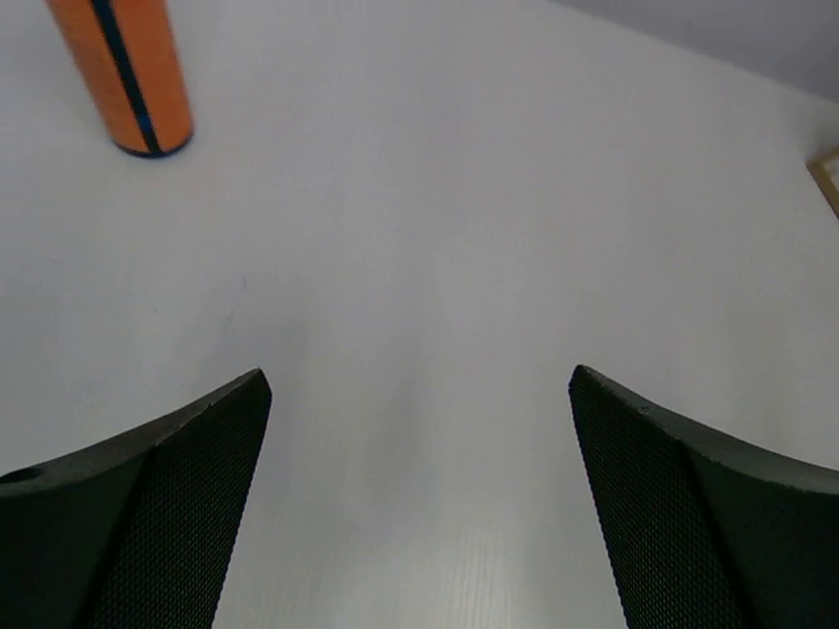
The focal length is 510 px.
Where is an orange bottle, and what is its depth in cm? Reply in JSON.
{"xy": [121, 42], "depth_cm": 26.2}
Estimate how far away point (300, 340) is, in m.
0.339
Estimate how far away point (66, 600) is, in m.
0.069
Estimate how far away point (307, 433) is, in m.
0.320
